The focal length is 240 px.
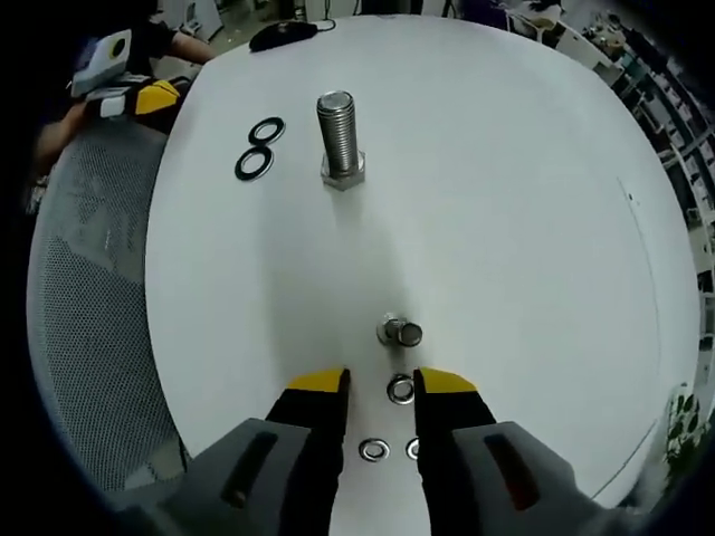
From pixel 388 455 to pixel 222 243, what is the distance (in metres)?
0.188

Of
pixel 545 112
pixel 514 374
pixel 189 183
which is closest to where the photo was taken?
pixel 514 374

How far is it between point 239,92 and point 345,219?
0.773 ft

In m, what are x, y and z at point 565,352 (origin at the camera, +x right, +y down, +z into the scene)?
(0.156, 0.069, 0.131)

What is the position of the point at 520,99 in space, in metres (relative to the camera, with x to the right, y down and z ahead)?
(0.185, -0.208, 0.193)

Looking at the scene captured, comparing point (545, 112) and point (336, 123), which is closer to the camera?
point (336, 123)

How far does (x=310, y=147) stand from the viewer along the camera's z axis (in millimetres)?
166

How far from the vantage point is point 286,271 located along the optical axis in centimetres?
14.4

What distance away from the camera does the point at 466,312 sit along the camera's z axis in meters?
0.139

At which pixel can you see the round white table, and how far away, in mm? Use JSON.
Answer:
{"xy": [503, 201], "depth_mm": 157}

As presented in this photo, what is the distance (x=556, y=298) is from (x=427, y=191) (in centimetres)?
13.2

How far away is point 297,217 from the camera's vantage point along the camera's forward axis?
15.3 centimetres

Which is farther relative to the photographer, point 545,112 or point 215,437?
point 545,112

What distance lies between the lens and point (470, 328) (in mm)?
137

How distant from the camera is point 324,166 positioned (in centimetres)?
15.0

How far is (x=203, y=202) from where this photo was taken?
0.157 m

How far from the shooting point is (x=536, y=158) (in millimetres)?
170

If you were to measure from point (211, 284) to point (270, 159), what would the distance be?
4.23 inches
